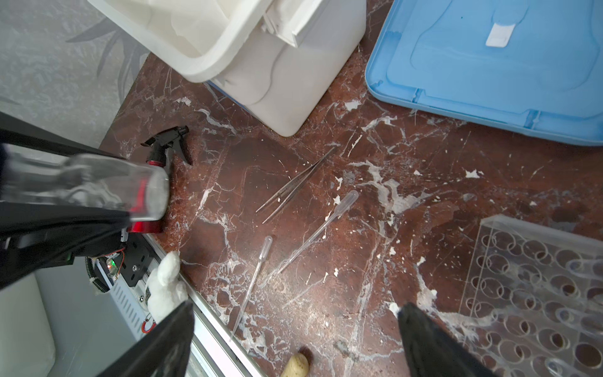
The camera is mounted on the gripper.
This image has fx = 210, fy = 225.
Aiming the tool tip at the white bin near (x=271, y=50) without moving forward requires 2 centimetres to the left and 11 centimetres up.
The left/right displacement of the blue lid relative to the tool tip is 24 centimetres to the right.
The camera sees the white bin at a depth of 18 centimetres.
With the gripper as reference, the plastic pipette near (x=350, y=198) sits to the right.
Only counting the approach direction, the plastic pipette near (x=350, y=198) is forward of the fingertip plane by 16 centimetres.
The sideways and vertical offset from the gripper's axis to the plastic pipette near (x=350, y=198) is 7 centimetres to the right and 4 centimetres down.
